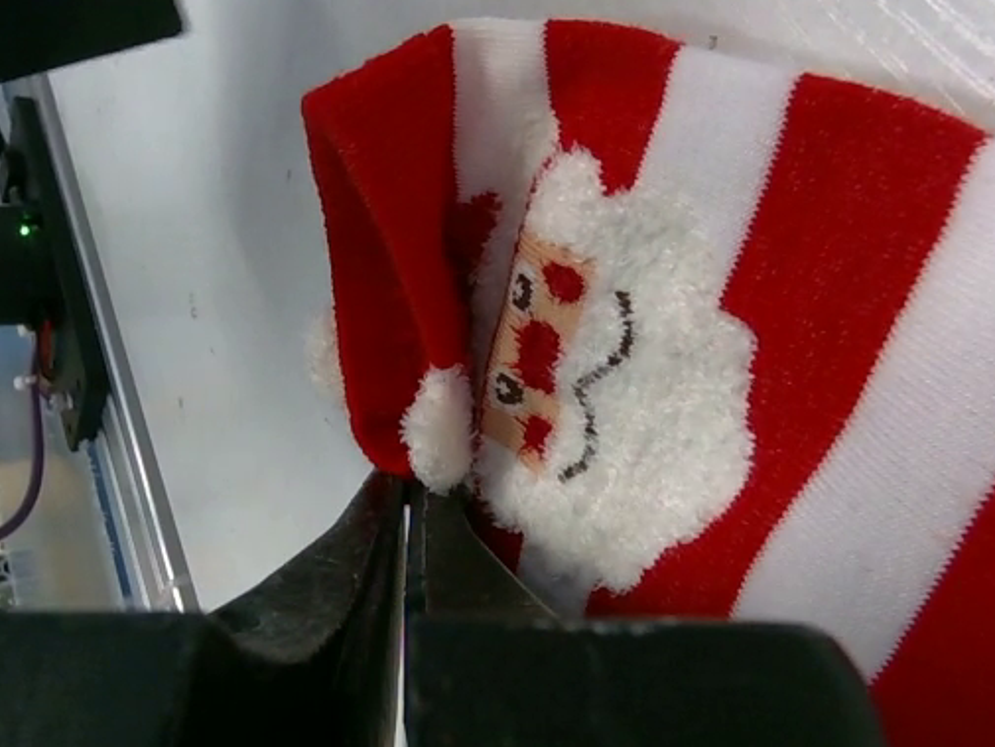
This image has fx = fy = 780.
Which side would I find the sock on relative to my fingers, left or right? right
